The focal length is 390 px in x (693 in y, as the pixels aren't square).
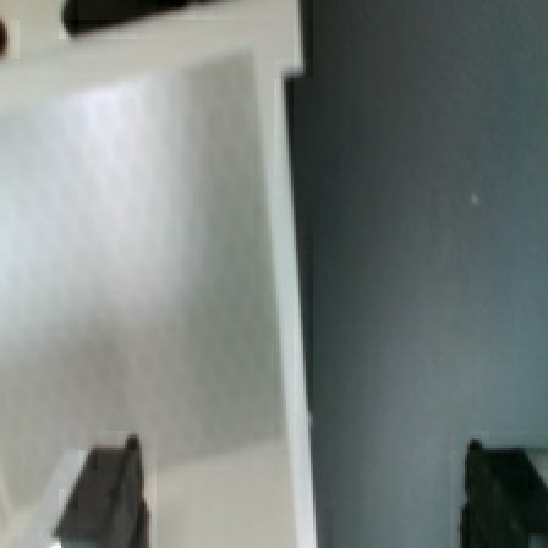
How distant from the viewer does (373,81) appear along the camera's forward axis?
0.382 ft

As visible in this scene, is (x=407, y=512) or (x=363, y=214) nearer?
(x=363, y=214)

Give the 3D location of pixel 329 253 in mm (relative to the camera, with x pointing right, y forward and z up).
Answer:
(17, 127, 3)

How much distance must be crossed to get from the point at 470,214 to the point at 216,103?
8.4cm

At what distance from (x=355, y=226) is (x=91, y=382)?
0.304 feet

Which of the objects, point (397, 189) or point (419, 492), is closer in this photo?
point (397, 189)

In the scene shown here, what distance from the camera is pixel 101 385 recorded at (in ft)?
0.428

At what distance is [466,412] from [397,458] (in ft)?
0.088

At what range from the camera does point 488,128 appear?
0.401 feet

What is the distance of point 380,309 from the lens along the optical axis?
13.2 centimetres

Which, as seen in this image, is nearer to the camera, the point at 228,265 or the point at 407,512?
the point at 228,265

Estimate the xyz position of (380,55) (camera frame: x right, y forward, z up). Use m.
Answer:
(0.030, 0.115, 0.036)

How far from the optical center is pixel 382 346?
0.135 metres

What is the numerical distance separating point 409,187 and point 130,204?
8.7cm

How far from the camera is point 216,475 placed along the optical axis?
0.137 meters

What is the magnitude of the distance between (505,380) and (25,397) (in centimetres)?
16.8

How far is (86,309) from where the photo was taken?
12.4cm

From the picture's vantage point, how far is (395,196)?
0.124 m

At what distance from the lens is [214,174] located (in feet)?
0.386

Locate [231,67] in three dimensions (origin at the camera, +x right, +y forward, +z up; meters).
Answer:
(-0.013, 0.111, 0.033)

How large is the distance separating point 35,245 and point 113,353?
3.0cm
